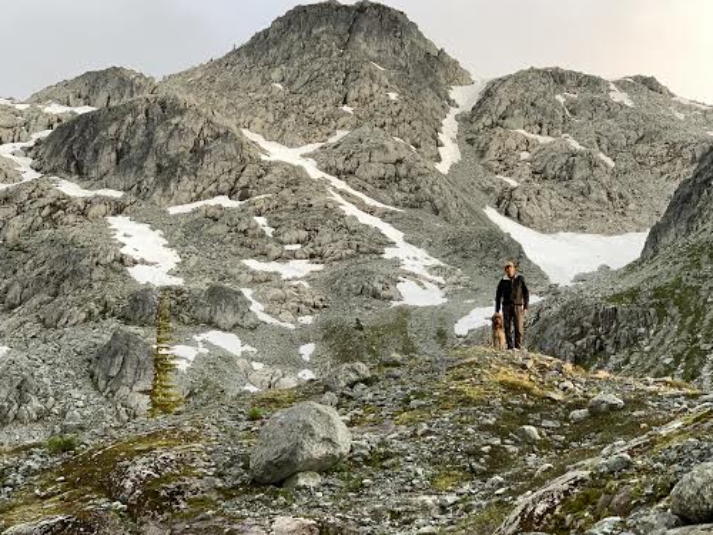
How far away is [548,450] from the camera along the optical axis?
74.5ft

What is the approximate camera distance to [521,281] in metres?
34.4

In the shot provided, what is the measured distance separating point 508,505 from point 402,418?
9.25 metres

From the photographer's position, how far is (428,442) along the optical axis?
22.9 metres

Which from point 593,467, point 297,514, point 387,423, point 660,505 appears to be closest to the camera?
point 660,505

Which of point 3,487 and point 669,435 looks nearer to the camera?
point 669,435

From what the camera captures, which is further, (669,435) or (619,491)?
(669,435)

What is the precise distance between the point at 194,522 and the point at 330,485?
13.3 ft

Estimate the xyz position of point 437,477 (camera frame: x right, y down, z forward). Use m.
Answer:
(2.37, 6.18, 20.52)

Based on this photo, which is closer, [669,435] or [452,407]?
[669,435]

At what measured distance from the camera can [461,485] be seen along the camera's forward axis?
1959 centimetres

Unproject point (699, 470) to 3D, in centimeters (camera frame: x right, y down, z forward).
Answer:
(523, 310, 1056)

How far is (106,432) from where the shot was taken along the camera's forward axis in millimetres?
27209

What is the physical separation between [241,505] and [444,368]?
15031mm

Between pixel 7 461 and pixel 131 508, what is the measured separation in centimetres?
741

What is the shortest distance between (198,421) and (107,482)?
22.3 feet

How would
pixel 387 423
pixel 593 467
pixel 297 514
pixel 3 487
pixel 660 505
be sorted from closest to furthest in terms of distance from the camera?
1. pixel 660 505
2. pixel 593 467
3. pixel 297 514
4. pixel 3 487
5. pixel 387 423

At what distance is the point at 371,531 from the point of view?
16.8m

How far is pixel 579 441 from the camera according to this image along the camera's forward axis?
23.2 meters

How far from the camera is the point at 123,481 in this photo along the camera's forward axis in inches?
781

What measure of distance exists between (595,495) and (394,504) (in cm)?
624

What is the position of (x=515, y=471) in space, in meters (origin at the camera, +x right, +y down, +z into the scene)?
(4.60, 5.92, 20.13)

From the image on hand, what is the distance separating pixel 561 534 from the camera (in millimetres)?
12684
